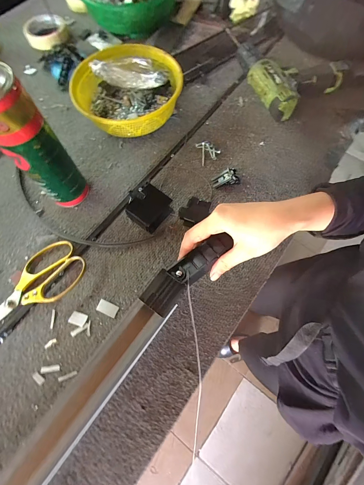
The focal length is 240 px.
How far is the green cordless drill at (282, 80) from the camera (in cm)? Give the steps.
Edges: (225, 30), (346, 68)
Actual span ≈ 26.1 cm
Apparent span = √((346 - 225)² + (68 - 30)²) = 127 px
Distance = focal length · actual span / apparent span = 240 · 26.1 / 127 = 49.3 cm
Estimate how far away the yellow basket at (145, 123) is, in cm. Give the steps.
Edges: (68, 88), (182, 88)
Actual span ≈ 21.5 cm
Apparent span = 182 - 68 = 114 px
Distance = focal length · actual span / apparent span = 240 · 21.5 / 114 = 45.3 cm
